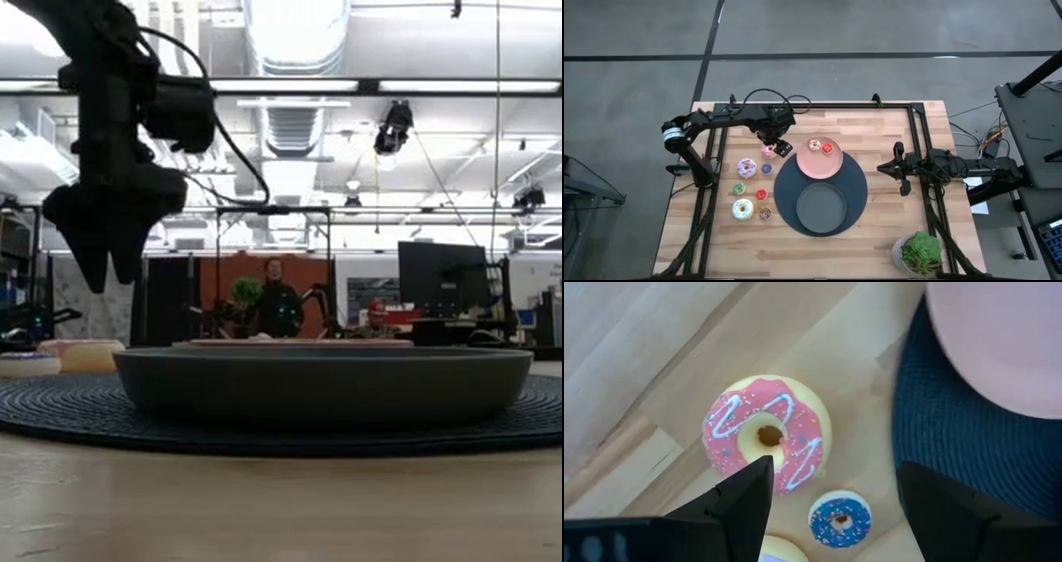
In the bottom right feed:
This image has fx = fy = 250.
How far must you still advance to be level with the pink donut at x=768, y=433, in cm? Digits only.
6.8
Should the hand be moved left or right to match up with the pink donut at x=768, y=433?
left
